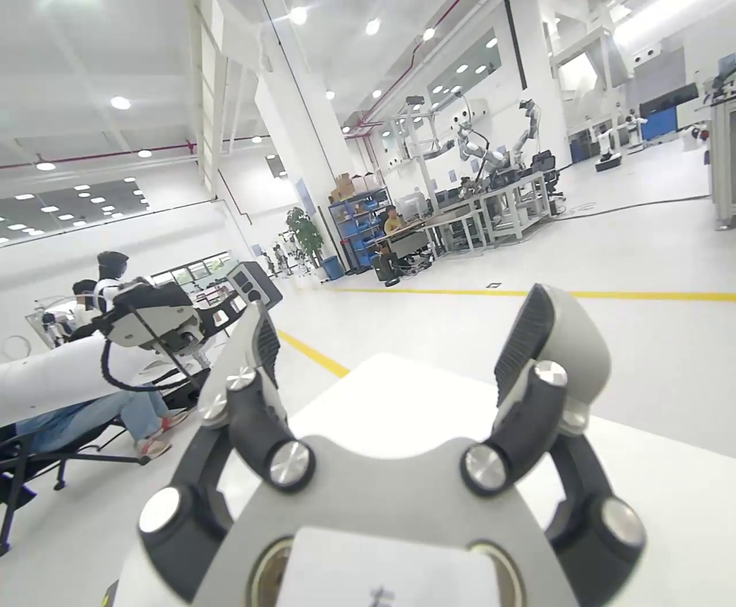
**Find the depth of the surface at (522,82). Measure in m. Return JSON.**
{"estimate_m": 5.179}

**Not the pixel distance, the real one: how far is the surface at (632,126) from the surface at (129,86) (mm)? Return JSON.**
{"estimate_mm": 9355}

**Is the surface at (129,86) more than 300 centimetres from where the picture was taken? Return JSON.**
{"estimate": true}

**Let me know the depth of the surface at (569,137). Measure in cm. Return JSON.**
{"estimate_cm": 538.7}

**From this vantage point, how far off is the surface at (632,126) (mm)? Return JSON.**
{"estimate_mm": 4947}

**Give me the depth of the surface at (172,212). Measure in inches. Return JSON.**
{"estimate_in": 239.3}

